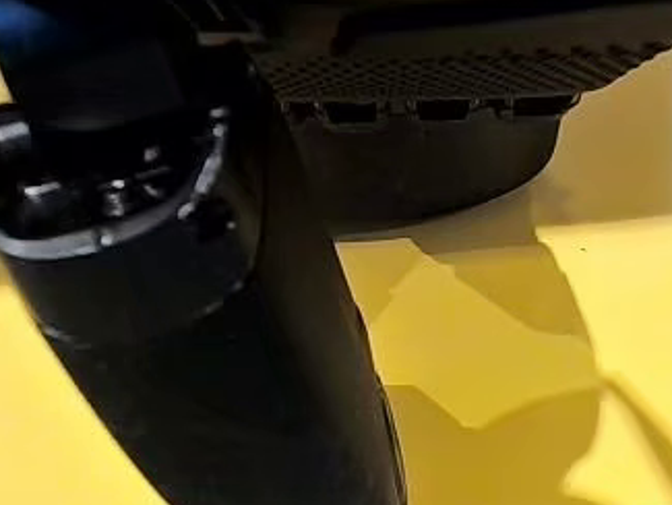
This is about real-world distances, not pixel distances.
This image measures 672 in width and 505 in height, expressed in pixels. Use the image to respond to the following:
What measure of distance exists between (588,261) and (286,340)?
0.430 feet

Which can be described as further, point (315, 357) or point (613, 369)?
point (613, 369)

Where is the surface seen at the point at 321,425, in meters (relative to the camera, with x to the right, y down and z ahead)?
(-0.001, 0.018, 0.066)

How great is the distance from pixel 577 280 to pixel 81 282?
139mm

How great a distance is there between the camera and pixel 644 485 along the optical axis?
0.11 meters

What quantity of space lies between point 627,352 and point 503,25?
10.4cm

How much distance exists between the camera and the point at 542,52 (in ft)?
0.23

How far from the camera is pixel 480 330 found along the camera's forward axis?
15.3 centimetres

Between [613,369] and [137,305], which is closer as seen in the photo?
[137,305]

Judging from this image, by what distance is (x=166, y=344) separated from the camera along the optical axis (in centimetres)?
5.5

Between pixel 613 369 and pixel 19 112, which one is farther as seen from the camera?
pixel 613 369

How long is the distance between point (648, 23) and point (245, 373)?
5.2cm

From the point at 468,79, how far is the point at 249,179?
0.04m

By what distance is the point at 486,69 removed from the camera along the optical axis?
0.07m

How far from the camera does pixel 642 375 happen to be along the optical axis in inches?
5.23

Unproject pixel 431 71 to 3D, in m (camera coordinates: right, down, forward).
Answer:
(0.012, -0.022, 0.075)

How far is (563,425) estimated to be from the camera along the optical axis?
12.6 cm

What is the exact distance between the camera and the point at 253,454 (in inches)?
2.54

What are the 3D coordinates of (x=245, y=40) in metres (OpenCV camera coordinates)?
(-0.009, -0.020, 0.061)

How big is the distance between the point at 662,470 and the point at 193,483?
3.70 inches

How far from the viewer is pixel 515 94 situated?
8.5 cm
